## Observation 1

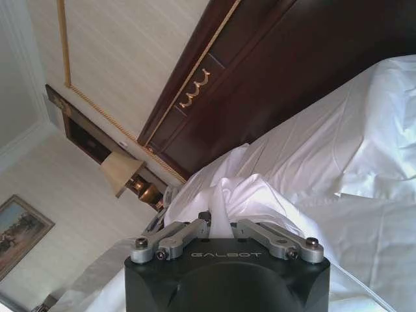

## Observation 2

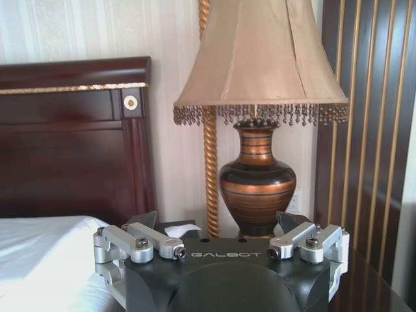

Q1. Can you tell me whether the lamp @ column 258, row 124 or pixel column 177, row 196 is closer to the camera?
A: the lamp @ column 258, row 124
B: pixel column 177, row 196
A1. A: the lamp @ column 258, row 124

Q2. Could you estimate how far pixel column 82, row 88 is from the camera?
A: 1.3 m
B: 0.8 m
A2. B: 0.8 m

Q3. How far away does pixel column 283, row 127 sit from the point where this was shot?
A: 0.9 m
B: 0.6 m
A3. A: 0.9 m

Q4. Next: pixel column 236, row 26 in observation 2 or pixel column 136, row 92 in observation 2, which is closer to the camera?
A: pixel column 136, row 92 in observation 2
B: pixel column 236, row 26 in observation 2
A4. B: pixel column 236, row 26 in observation 2

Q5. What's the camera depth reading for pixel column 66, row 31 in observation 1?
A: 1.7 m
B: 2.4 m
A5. A: 1.7 m

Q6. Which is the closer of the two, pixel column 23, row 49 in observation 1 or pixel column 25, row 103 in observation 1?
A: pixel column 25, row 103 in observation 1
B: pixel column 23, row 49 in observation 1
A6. B: pixel column 23, row 49 in observation 1

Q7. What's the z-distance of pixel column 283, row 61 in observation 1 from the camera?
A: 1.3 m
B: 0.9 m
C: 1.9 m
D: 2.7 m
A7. B: 0.9 m

